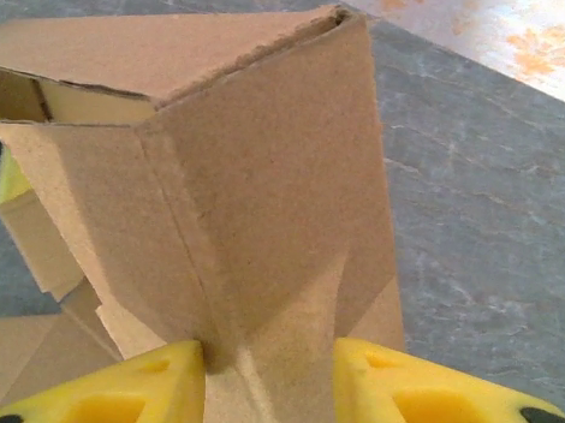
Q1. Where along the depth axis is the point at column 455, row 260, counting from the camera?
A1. Depth: 35 centimetres.

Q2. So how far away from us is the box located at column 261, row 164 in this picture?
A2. That's 7 centimetres.

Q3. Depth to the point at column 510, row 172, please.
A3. It's roughly 39 centimetres from the lens.

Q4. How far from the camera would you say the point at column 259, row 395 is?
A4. Depth: 9 centimetres.

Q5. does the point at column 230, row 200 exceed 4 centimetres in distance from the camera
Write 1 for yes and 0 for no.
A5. 1

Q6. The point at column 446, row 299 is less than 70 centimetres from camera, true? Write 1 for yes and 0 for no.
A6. 1

